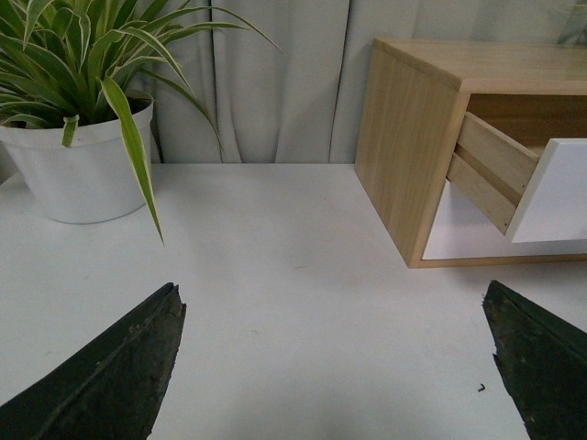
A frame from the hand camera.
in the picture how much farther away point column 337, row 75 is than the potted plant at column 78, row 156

14.5 centimetres

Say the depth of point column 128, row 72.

39.3 centimetres

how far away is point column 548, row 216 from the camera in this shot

26.1 centimetres

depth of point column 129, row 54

40.1 centimetres

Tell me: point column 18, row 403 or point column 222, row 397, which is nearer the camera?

point column 18, row 403

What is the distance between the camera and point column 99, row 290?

37.5 centimetres

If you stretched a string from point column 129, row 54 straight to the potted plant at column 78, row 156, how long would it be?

12.6 centimetres

